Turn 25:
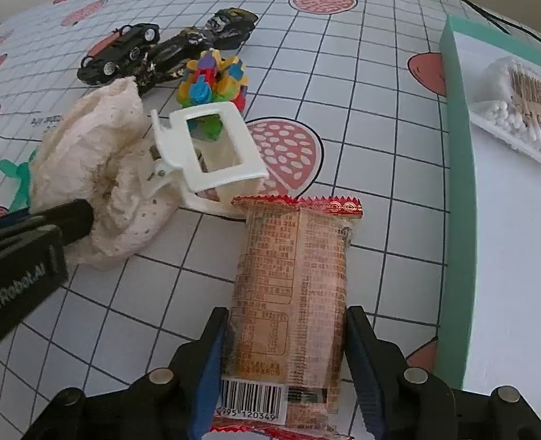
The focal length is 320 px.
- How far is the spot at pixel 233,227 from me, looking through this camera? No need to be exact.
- 15 centimeters.
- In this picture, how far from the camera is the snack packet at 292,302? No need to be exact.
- 11 centimeters.
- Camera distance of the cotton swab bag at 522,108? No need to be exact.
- 14 centimeters.
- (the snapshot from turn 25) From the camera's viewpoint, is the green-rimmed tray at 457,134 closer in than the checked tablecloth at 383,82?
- Yes.
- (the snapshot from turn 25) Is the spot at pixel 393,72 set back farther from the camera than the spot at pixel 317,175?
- Yes.
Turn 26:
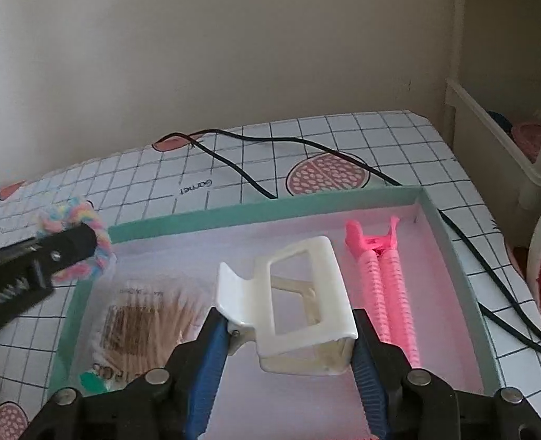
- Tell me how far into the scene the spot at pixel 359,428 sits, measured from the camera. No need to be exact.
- 12 centimeters.
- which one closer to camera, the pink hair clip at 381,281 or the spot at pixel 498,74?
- The pink hair clip at 381,281.
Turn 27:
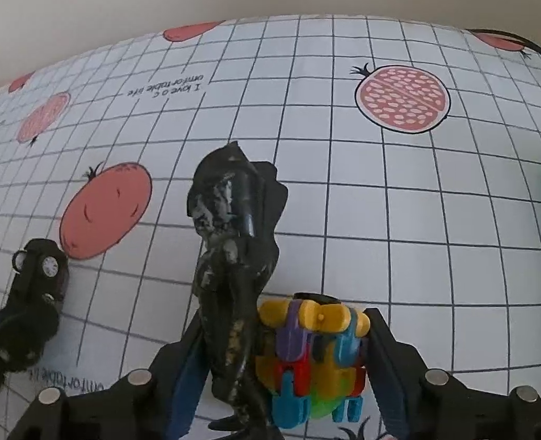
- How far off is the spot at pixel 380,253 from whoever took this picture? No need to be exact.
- 14 centimeters.
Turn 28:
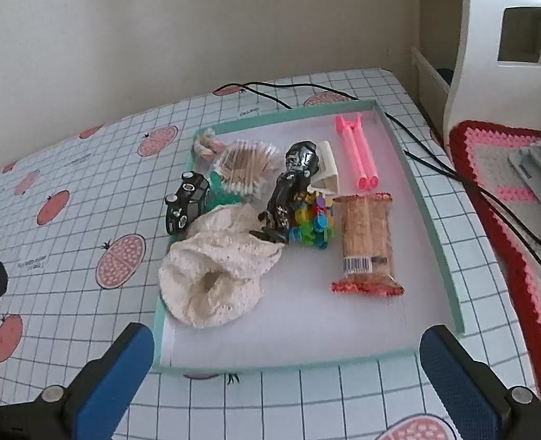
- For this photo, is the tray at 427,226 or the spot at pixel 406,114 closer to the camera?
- The tray at 427,226.
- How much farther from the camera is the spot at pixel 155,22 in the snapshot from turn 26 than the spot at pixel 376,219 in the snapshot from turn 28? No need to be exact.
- 6 centimeters.
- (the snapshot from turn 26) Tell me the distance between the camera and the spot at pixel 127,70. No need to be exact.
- 36 centimeters.
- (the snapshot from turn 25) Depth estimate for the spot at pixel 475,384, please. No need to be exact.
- 10 centimeters.
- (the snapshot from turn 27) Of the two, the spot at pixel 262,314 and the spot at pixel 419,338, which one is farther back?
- The spot at pixel 419,338.
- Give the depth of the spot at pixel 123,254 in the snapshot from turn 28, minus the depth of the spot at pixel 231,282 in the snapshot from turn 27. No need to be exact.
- 24 centimeters.
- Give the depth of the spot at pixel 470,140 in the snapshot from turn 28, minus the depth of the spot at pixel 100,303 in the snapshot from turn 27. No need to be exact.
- 18 centimeters.
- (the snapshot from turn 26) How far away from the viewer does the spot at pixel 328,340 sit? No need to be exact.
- 9 centimeters.
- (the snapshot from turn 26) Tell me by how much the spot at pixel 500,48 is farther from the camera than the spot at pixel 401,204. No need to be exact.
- 10 centimeters.
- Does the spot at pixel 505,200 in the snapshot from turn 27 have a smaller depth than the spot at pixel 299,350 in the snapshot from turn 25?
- No.
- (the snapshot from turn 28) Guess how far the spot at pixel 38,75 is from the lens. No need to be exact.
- 51 centimeters.
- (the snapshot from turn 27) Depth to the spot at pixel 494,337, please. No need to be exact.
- 11 centimeters.
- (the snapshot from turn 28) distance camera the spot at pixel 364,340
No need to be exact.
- 22 centimeters.
